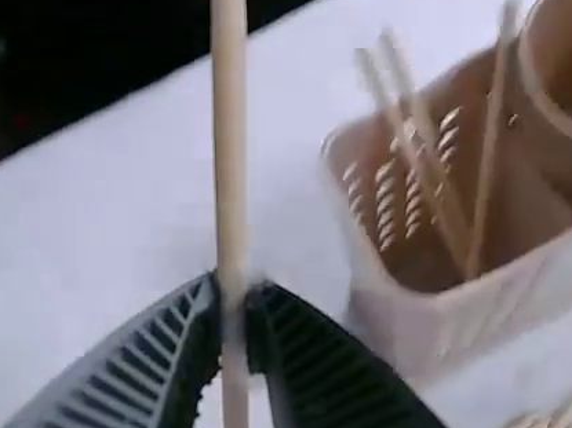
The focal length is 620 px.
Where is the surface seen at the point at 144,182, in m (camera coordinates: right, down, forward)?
(-0.095, -0.021, 0.414)

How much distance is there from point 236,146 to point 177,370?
4.5 centimetres

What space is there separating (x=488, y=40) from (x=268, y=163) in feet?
0.54

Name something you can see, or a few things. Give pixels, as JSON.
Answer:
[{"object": "basket", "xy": [440, 303]}]

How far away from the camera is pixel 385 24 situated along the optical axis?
424 millimetres

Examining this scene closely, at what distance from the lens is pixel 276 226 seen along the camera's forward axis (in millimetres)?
385

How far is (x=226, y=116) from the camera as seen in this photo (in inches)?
4.73

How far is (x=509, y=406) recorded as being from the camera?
33.2 cm

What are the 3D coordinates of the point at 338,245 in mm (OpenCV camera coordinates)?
(31, 19, 376)

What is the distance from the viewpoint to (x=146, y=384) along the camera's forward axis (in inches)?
3.84

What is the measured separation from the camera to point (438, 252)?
0.36 meters

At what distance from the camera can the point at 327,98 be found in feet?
1.35

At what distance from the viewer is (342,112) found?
40.7 centimetres

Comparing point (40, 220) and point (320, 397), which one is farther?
point (40, 220)

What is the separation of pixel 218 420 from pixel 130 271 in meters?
0.11

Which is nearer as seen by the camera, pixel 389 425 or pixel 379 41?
pixel 389 425

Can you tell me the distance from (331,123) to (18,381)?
9.86 inches

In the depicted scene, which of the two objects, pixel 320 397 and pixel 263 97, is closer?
pixel 320 397
